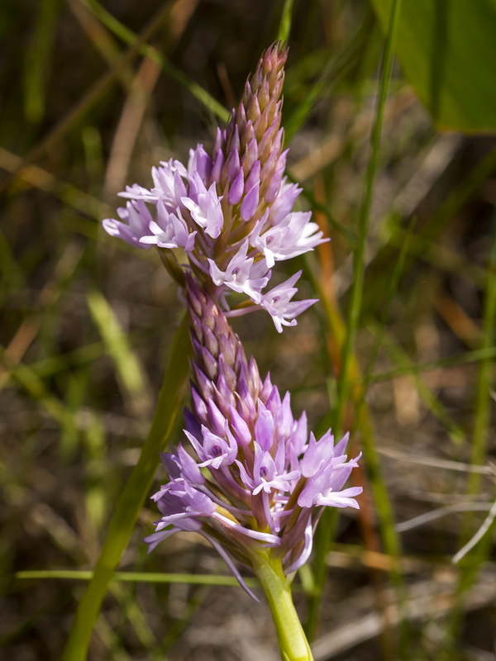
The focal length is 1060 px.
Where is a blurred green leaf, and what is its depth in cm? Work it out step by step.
Position in the image: (120, 352)
Edge pixels: (92, 291), (146, 410)
Size in pixels = sqrt((146 - 92)^2 + (410 - 291)^2) = 131 px
Actual size ≈ 3.8 cm
Distance from the camera = focal length * actual size / size in pixels = 1060 * 3.8 / 131 = 30.7 cm
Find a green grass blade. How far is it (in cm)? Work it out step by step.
Position in the image: (136, 577)
Edge pixels: (16, 574), (257, 581)
Size in pixels = sqrt((257 - 16)^2 + (581 - 574)^2) = 241 px
Actual size ≈ 4.2 cm
Distance from the camera = focal length * actual size / size in pixels = 1060 * 4.2 / 241 = 18.5 cm
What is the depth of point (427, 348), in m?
0.341
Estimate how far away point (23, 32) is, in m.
0.346
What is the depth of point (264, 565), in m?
0.143
